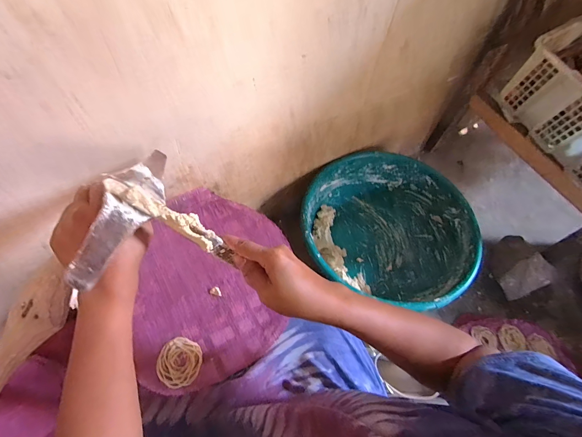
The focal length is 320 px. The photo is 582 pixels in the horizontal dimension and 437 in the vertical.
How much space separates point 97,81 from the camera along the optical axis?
16.06 inches

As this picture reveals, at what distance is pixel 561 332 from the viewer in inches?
33.79

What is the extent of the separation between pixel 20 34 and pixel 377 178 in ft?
2.742

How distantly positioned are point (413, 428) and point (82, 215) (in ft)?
1.257

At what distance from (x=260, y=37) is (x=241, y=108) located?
0.403 feet

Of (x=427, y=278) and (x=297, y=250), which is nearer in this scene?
(x=427, y=278)

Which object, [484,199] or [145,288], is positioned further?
[484,199]

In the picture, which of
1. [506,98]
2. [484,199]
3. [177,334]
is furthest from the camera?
[484,199]

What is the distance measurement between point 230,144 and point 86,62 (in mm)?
277

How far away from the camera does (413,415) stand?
11.97 inches

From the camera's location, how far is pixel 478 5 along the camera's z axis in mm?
695

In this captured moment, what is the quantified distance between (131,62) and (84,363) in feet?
1.180

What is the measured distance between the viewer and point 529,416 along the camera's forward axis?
0.795 ft

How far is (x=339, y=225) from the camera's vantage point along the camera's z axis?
959 millimetres

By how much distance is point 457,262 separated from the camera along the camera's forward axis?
81.0 cm

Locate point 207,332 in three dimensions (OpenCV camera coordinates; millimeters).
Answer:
(-145, 198, 553)

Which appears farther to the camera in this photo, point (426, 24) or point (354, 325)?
point (426, 24)

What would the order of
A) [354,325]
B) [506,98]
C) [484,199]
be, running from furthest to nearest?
[484,199] > [506,98] > [354,325]

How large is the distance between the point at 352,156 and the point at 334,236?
0.238m

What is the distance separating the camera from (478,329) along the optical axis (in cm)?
81.8

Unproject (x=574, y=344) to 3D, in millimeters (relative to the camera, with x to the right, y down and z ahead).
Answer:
(753, 333, 843)

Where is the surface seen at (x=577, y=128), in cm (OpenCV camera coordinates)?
(61.8, -19.4, 68.4)

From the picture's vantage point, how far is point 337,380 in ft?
1.946
